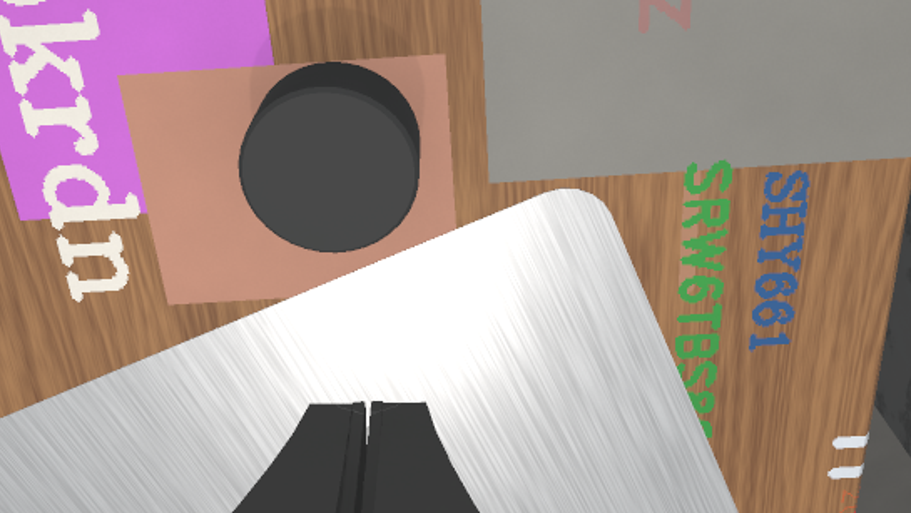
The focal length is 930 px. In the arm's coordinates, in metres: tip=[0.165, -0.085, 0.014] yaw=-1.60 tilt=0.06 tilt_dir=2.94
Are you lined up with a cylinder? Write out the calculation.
Cylinder: at (331, 157)
Going straight down, the gripper lands at: (394, 175)
Error right in the image ≈ -0.017 m
Error up in the image ≈ 0.006 m
Image right, in the arm's axes = (cos(yaw), sin(yaw)) = (cos(-1.60), sin(-1.60)) = (-0.029, -1.000)
Image up, in the arm's axes = (-sin(yaw), cos(yaw)) = (1.000, -0.029)
Move = error right × image right + error up × image up = -0.017 × (-0.029, -1.000) + 0.006 × (1.000, -0.029) = (0.006, 0.017) m
New position = tip + move = (0.165, -0.085) + (0.006, 0.017) = (0.171, -0.068) m
Length of the move = √(0.006² + 0.017²) = 0.018 m
Lined up (within 0.02 m)? 0.018 < 0.02, so yes
